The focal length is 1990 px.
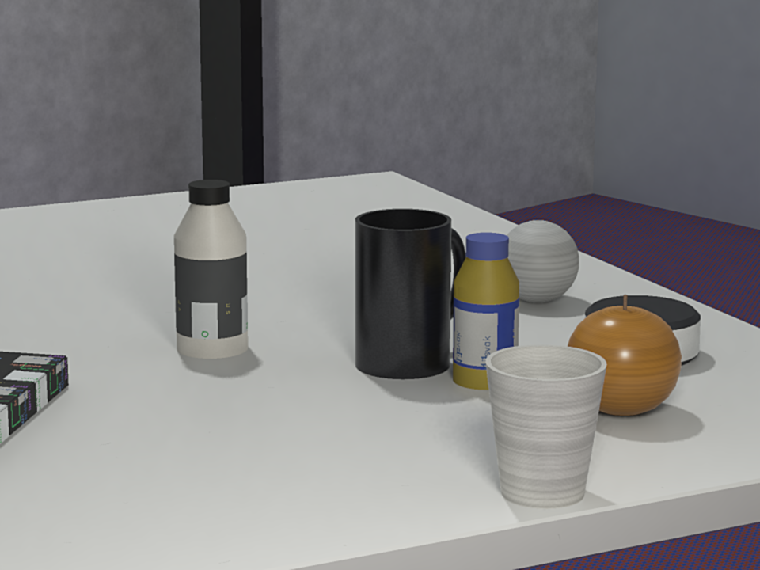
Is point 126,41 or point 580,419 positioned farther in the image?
point 126,41

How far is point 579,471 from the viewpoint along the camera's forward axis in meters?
1.181

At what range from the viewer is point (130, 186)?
15.003 feet

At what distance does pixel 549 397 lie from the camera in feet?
3.784

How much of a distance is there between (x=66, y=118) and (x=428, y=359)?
3.113 meters

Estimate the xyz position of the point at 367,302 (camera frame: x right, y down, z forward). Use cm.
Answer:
(-0.9, 1.3, 141.9)

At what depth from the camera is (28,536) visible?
44.83 inches

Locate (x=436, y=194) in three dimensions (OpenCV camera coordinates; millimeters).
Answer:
(57, -91, 2009)

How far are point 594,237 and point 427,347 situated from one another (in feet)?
12.379

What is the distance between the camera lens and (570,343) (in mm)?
1339

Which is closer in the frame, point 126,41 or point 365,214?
point 365,214

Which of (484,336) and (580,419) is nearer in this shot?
(580,419)

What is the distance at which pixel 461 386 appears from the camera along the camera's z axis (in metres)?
1.406

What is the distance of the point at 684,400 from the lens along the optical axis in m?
1.378

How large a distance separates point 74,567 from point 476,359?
15.51 inches

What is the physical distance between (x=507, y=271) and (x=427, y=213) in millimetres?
94

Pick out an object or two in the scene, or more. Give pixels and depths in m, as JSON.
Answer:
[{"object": "ball", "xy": [542, 260], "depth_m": 1.580}, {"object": "bottle", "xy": [210, 275], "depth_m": 1.453}]

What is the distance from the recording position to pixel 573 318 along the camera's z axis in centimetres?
157.4
